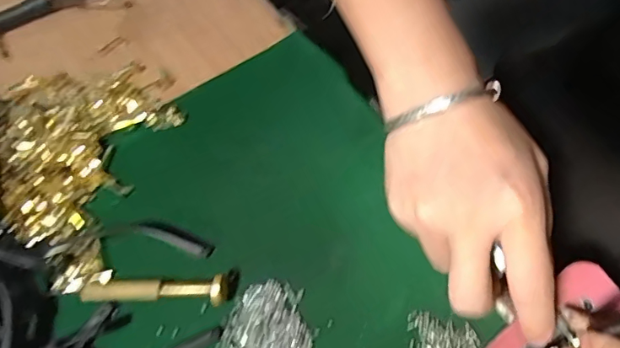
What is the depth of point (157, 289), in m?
0.25
